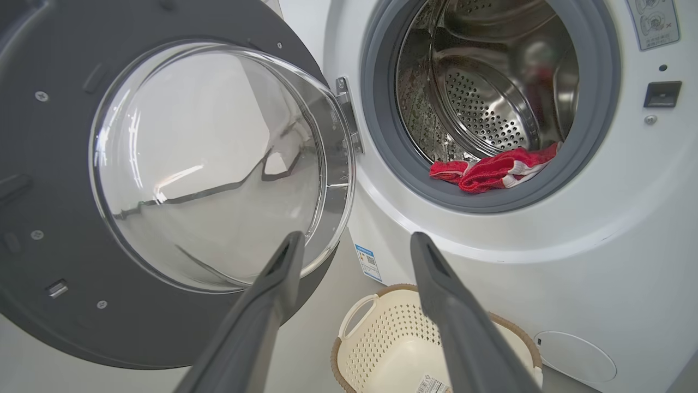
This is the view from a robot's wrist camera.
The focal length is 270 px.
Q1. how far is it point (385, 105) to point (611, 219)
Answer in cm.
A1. 34.4 cm

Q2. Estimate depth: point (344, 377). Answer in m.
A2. 0.425 m

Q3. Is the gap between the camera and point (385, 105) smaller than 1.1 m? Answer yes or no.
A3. yes

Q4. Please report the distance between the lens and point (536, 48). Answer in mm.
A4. 490 mm

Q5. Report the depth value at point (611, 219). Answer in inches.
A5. 10.9 in

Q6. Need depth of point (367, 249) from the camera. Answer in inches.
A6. 25.5 in

